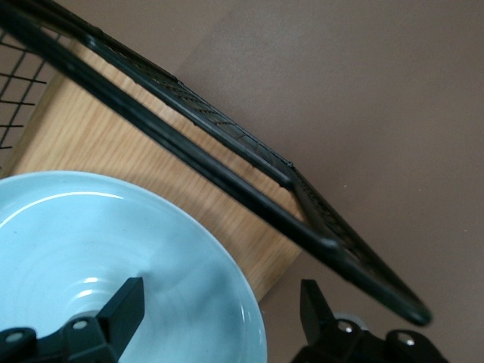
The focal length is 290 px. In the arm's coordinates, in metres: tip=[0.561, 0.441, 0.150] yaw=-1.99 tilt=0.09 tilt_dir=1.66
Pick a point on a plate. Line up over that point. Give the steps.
Plate: pixel (81, 232)
Where the gripper would land: (224, 289)
Gap right in the image ~ -0.073 m
Gap up in the image ~ 0.035 m
Image right, in the arm's axes = (cos(yaw), sin(yaw)) = (cos(-1.99), sin(-1.99)) = (-0.407, -0.913)
Image up, in the arm's axes = (-sin(yaw), cos(yaw)) = (0.913, -0.407)
Move = gap right * image right + gap up * image up = -0.073 * (-0.407, -0.913) + 0.035 * (0.913, -0.407) = (0.062, 0.052) m
Target = tip + move = (0.561, 0.441) + (0.062, 0.052) = (0.623, 0.493) m
Length of the move = sqrt(0.062**2 + 0.052**2) = 0.081 m
Lined up to begin with (within 0.02 m)? 0.081 >= 0.02, so no
